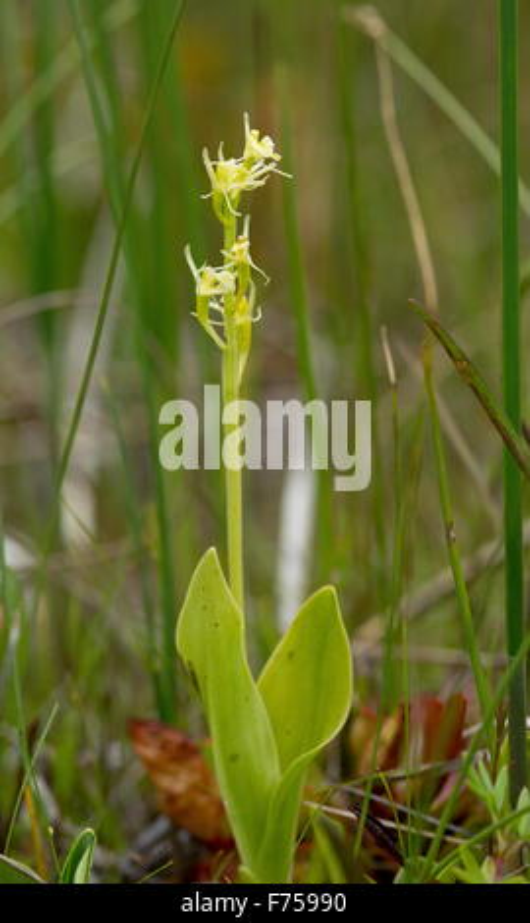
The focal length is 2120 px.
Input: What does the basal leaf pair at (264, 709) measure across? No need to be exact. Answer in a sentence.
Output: The breadth of the basal leaf pair at (264, 709) is about 26 mm.
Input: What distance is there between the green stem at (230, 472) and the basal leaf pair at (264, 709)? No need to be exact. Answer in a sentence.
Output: As the crow flies, the green stem at (230, 472) to the basal leaf pair at (264, 709) is 43 mm.
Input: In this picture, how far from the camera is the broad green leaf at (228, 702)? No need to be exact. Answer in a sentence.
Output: Along the camera's viewing axis, the broad green leaf at (228, 702) is 377 mm out.
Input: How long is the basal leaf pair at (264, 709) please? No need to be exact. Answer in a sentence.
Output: The true length of the basal leaf pair at (264, 709), not its pixel size, is 61 mm.
